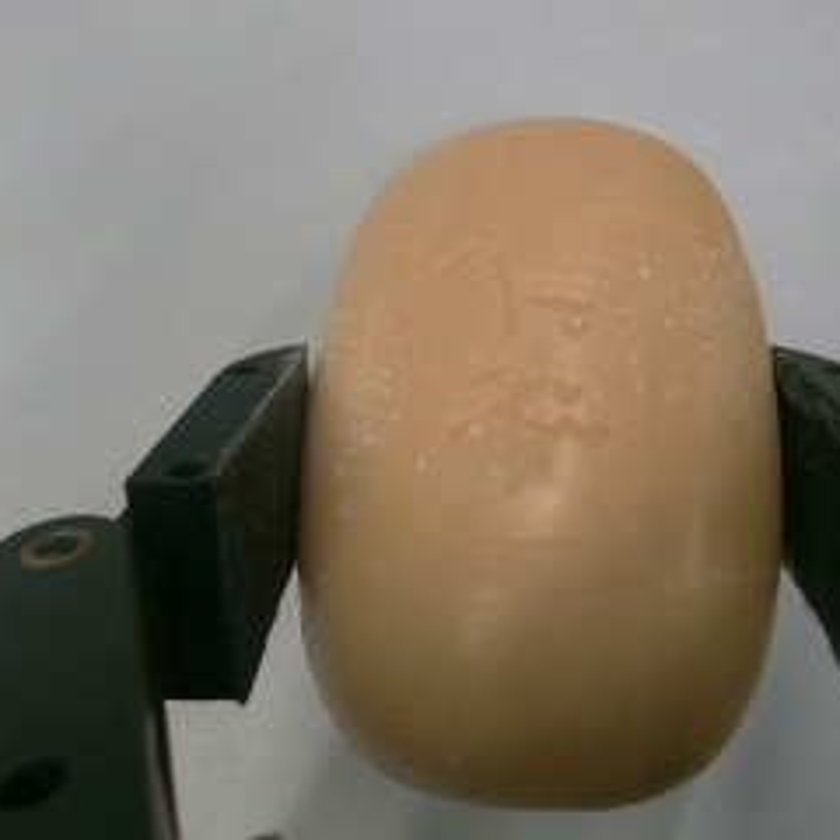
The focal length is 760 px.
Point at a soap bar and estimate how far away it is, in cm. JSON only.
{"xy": [540, 491], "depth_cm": 8.0}
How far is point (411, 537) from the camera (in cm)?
8.2
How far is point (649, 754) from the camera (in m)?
0.080
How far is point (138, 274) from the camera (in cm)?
15.0
